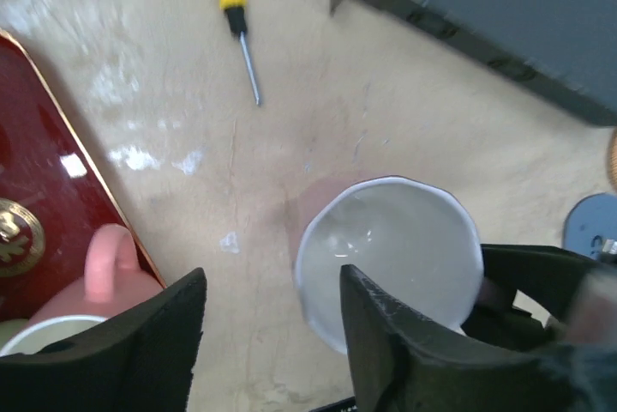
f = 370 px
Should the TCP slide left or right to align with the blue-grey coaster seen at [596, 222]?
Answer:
Right.
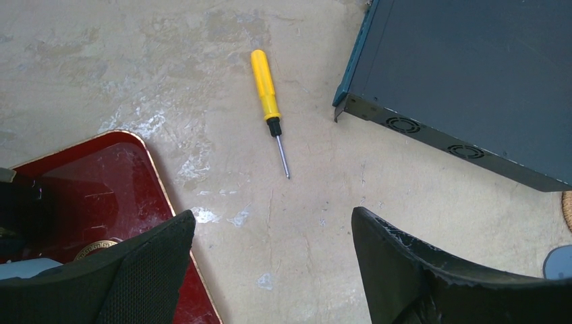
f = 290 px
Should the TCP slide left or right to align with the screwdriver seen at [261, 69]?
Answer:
Left.
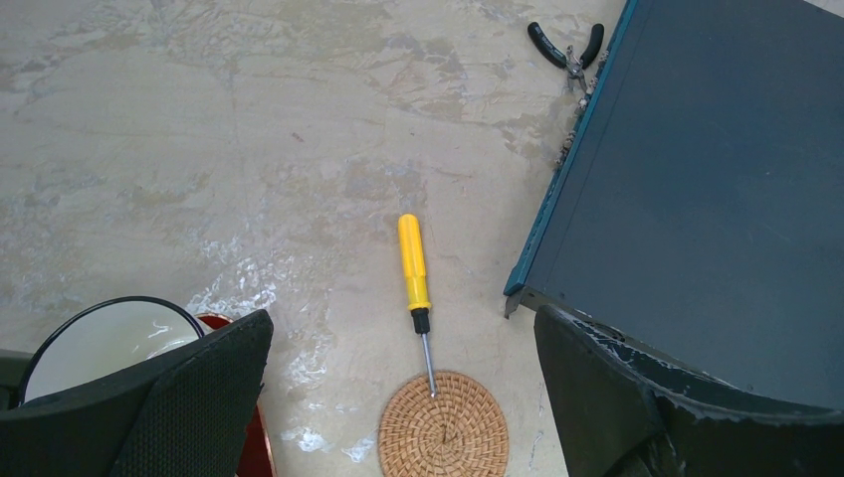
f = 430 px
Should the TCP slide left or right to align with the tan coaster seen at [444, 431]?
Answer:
Right.
